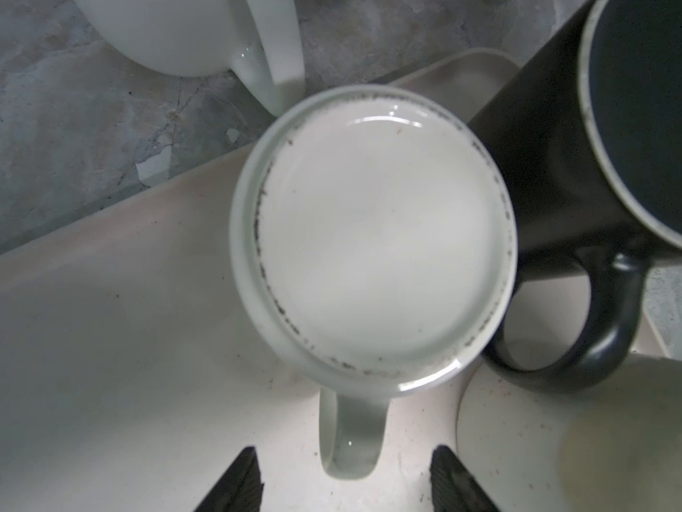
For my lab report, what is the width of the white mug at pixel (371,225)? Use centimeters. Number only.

7.6

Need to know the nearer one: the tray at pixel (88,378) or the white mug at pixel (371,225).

white mug

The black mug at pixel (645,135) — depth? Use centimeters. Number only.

8.2

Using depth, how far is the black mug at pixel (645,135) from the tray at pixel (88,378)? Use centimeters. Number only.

21.1

